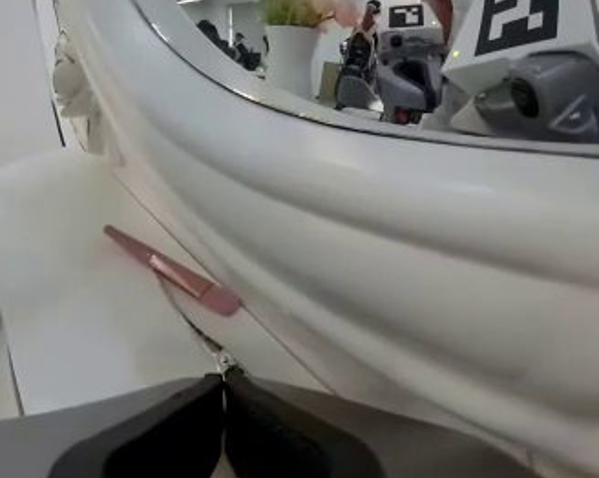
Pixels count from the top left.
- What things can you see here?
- I can see a pink brush-like stick, a white surface, a white-framed mirror, a reflected vase with a plant, and dark gripper jaws.
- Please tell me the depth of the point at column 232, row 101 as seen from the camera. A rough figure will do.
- 10 centimetres
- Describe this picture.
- A gripper reaches down toward a slim pink item lying on a white surface in front of a mirror with a thick, curved white frame.
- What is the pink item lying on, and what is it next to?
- It is lying on a white surface, next to the bottom edge of the mirror's white frame.
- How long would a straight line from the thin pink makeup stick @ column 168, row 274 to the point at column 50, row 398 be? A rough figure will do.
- 9 centimetres
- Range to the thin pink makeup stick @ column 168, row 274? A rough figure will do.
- 15 centimetres
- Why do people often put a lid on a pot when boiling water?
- The lid keeps heat in, so the water boils faster.
